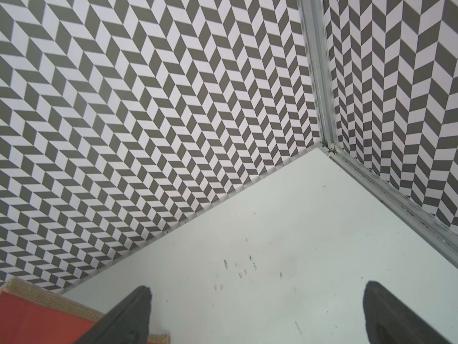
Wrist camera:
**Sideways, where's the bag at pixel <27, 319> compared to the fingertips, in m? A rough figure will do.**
Looks like 0.20 meters to the left.

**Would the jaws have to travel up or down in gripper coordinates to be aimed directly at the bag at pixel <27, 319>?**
Shift down.

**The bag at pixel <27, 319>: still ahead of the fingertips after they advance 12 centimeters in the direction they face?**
No.

